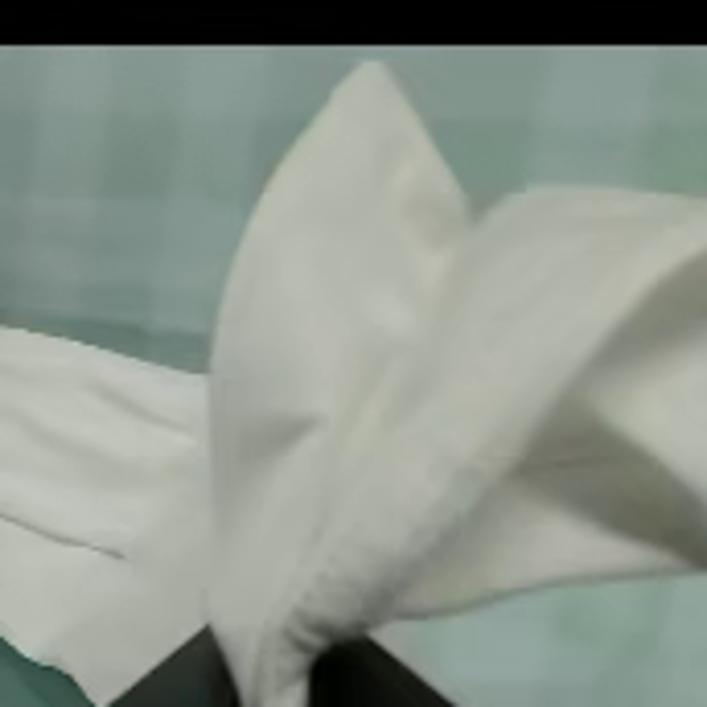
Input: am i right that the surface at (561, 84) is further from camera than the surface at (26, 80)
Options: Yes | No
Output: No
Input: am i right that the surface at (84, 252) is further from camera than the surface at (667, 639)
Options: No | Yes
Output: Yes
Input: Depth reading at the surface at (635, 684)?
Options: 0.522 m | 0.223 m | 0.341 m
Output: 0.341 m
Input: If I drew a straight line from the surface at (544, 663) to the surface at (635, 684), how long would it be?
Options: 0.055 m | 0.018 m | 0.032 m | 0.011 m
Output: 0.032 m
Input: Range to the surface at (495, 71)?
Options: 0.200 m | 0.379 m
Output: 0.379 m
